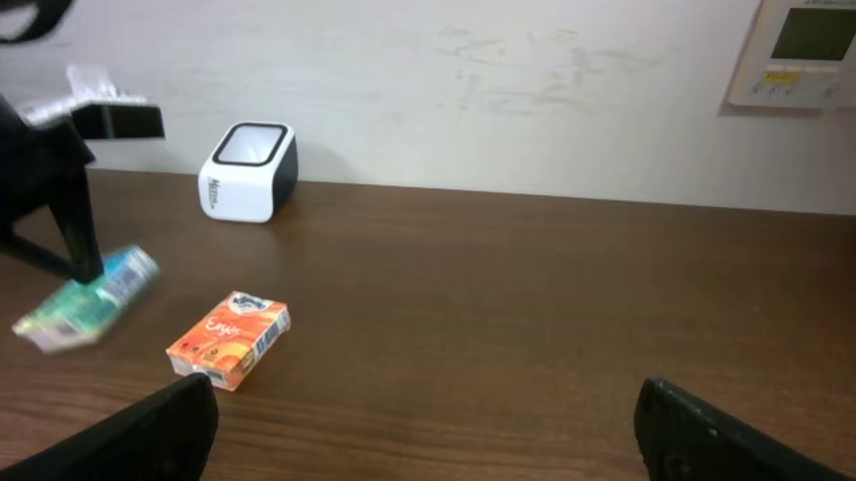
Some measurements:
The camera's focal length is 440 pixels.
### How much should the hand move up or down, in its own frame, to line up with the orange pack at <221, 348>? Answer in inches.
4.8 in down.

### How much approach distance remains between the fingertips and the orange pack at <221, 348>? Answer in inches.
6.6 in.

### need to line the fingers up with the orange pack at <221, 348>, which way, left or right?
Left.

